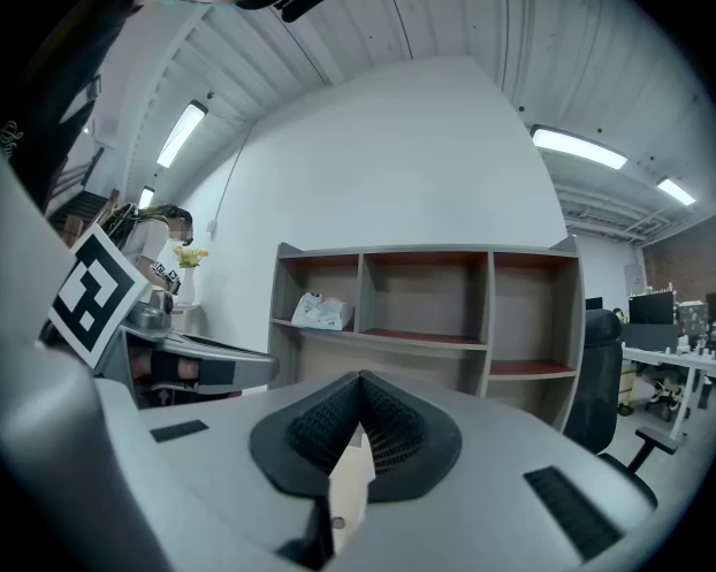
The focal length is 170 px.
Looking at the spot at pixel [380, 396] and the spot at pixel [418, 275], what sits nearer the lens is the spot at pixel [380, 396].
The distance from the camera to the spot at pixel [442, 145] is 53.0 centimetres.
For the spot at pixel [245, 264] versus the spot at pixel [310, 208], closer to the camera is the spot at pixel [310, 208].
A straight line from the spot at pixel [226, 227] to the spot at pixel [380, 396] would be 140.9 centimetres long.
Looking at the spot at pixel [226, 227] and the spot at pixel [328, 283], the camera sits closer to the spot at pixel [328, 283].
